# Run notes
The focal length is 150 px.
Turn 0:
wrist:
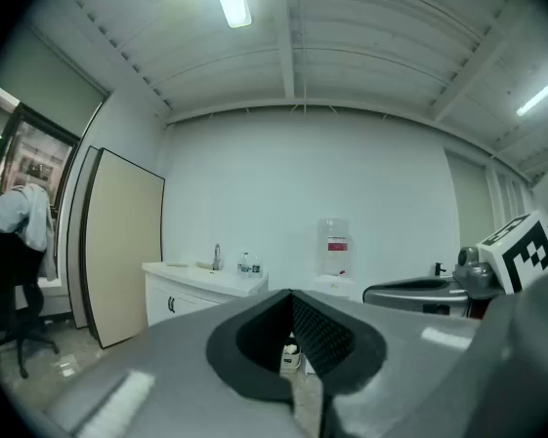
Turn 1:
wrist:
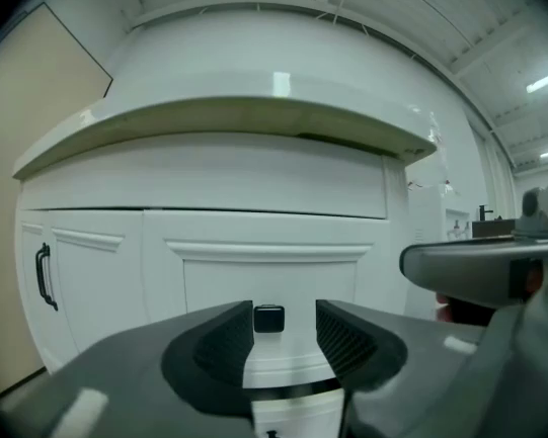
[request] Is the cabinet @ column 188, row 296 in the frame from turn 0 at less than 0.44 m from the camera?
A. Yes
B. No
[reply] B
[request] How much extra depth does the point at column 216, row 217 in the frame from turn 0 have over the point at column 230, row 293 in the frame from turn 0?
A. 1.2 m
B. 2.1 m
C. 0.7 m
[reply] C
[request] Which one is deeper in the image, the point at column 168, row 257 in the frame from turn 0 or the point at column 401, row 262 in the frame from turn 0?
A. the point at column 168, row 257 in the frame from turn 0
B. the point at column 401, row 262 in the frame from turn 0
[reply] A
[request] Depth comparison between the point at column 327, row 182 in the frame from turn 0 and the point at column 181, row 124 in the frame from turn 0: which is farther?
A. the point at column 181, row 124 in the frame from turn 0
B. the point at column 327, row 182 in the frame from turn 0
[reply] A
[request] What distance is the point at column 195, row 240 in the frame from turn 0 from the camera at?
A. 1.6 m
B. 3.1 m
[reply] A
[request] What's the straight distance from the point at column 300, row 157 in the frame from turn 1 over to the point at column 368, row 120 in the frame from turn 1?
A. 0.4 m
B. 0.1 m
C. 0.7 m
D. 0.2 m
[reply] B
